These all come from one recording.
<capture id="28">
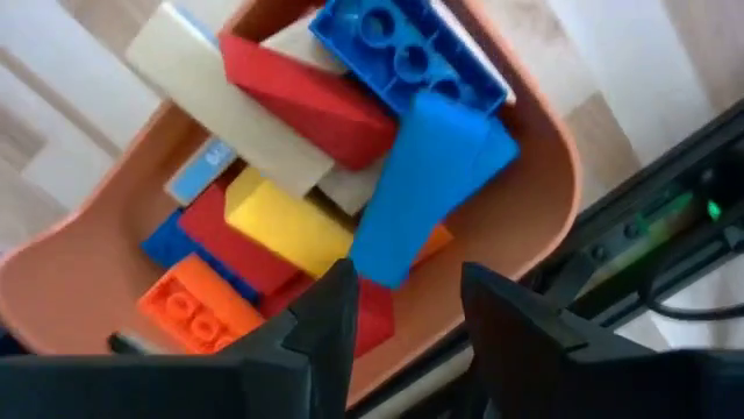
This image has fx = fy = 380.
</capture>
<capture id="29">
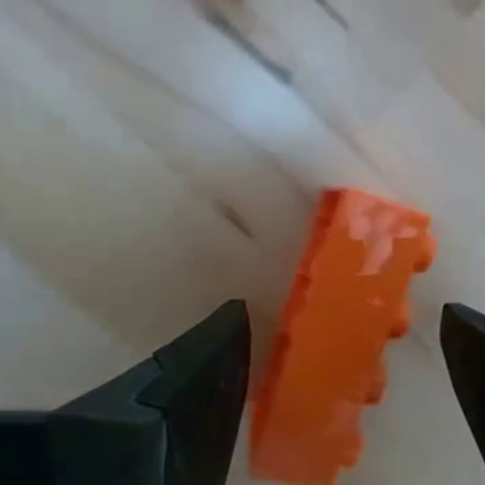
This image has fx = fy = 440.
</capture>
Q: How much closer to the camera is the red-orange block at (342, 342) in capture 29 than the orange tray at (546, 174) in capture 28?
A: 5.6 cm
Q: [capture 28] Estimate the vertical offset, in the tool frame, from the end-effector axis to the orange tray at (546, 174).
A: up 1.7 cm
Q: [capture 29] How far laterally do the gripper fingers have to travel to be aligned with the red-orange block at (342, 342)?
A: left 0.4 cm
